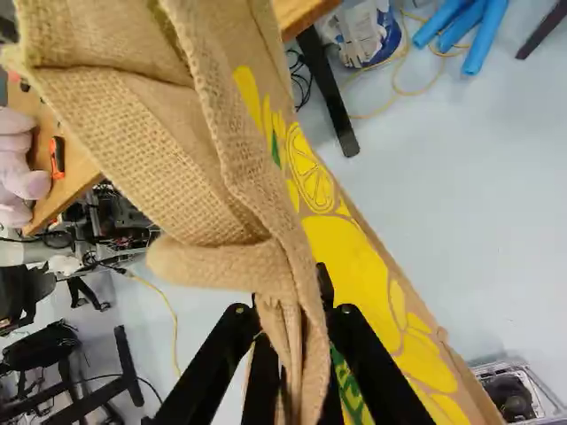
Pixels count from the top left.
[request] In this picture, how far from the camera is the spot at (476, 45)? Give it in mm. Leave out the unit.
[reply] 659
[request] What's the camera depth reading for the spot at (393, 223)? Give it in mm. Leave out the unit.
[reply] 880
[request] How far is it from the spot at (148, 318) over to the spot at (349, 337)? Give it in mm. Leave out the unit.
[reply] 1851
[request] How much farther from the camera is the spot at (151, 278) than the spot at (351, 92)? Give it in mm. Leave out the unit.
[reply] 543
